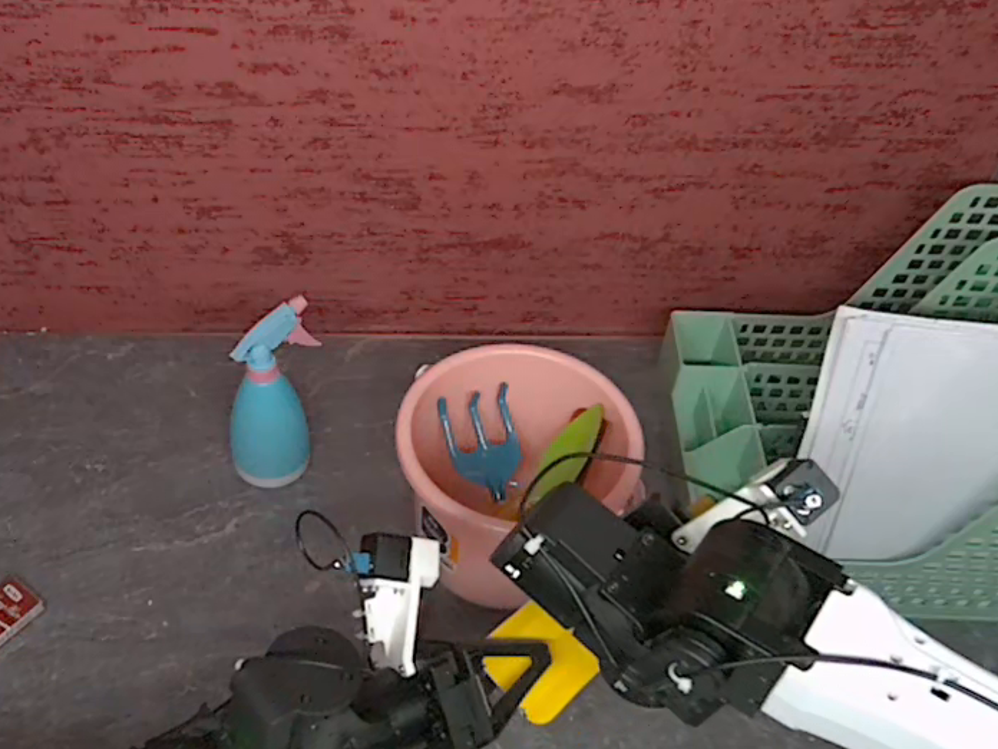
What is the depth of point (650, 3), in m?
0.941
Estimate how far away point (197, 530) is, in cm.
106.7
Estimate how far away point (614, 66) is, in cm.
98.7
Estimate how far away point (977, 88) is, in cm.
101.4
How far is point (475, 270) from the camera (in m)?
1.188
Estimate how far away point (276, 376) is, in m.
1.020
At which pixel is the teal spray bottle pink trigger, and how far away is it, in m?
(271, 428), 1.060 m
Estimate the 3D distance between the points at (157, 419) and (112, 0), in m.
0.434
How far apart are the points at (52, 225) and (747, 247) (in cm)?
77.6
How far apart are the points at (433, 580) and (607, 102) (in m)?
0.569
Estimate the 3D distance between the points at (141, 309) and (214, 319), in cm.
8.7
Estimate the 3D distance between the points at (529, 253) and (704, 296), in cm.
22.5
